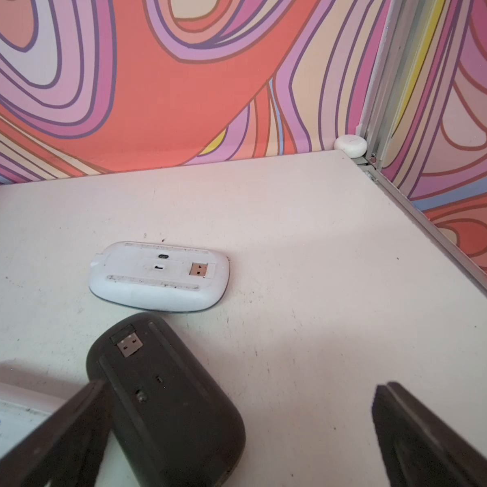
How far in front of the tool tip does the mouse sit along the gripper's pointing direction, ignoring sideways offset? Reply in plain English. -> Counting only the direction the gripper points, the mouse is ahead of the jaw tips by 0.9in.
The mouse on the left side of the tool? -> yep
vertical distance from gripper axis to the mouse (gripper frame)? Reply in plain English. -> Viewed through the wrist-mounted camera, the mouse is displaced vertically from the gripper's boresight by 2.1in down.
